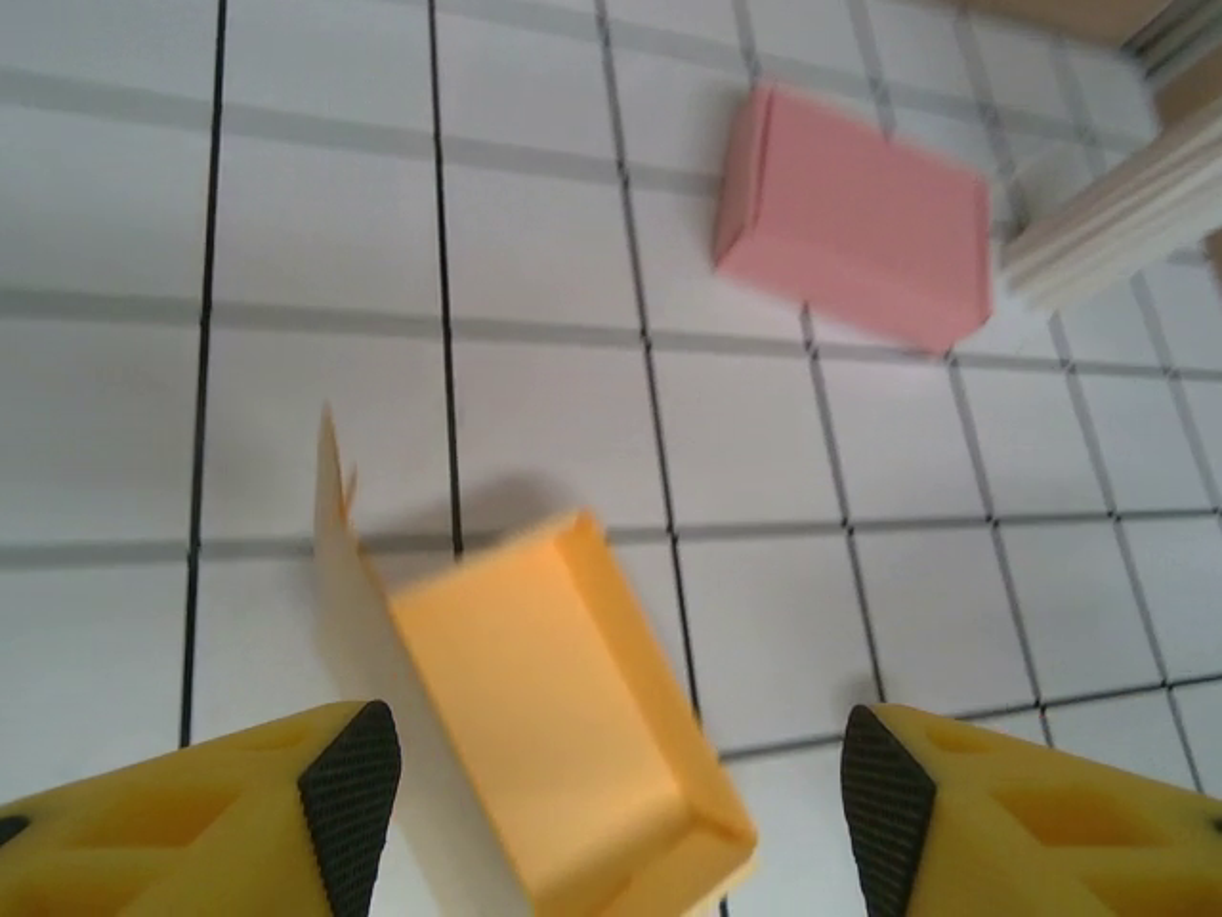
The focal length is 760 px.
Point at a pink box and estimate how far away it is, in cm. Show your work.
Position in the image: (846, 220)
Edges: (727, 171), (988, 273)
Apparent size = √((988 - 727)² + (273 - 171)²) = 280 px
Real size ≈ 15.8 cm
Distance = focal length × real size / apparent size = 760 × 15.8 / 280 = 42.9 cm
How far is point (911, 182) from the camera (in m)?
0.425
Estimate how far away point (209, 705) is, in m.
0.269
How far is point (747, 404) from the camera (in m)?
0.392
